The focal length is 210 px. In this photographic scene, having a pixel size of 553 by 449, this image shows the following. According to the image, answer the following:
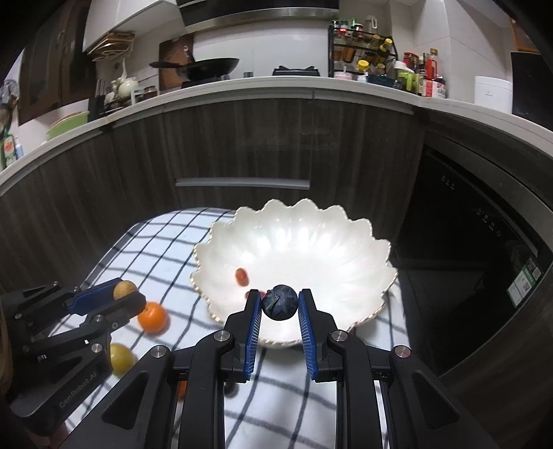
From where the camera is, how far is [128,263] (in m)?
0.355

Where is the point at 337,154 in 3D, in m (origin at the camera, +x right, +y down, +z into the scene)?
(0.206, -0.297, 0.696)

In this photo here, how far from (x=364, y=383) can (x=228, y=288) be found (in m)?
0.274

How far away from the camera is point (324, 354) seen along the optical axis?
7.1 cm

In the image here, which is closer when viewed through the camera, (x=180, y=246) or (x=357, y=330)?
(x=357, y=330)

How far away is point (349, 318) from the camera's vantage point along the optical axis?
9.46 inches

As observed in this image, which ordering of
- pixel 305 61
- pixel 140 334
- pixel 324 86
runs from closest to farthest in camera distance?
pixel 140 334, pixel 324 86, pixel 305 61

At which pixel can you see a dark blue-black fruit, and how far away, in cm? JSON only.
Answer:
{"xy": [280, 302], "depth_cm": 11.5}

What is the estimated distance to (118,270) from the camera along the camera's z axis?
336 mm

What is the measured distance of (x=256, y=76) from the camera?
977 mm

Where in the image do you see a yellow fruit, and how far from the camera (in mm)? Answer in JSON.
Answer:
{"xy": [121, 359], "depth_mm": 174}

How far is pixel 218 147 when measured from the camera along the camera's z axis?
742 millimetres

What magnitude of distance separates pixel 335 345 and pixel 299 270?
10.78 inches

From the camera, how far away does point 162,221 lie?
473 mm

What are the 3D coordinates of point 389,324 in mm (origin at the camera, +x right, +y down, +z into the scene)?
(153, 121, 251)

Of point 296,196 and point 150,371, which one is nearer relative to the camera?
point 150,371

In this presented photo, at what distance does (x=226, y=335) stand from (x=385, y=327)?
0.831ft

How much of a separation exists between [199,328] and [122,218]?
1.037m

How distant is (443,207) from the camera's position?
0.475 meters
